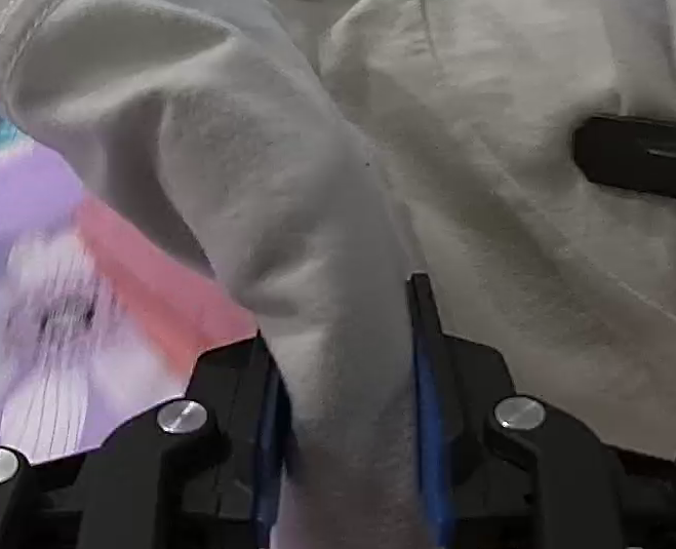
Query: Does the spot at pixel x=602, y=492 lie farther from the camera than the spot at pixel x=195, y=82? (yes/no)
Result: no
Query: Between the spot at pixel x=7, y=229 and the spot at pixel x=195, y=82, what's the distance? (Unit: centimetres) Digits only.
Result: 52.8
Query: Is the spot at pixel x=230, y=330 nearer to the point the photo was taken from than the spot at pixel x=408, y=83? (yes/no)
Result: no
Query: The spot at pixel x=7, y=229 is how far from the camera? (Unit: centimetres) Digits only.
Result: 53.9
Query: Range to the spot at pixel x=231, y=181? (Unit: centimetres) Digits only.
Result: 9.6
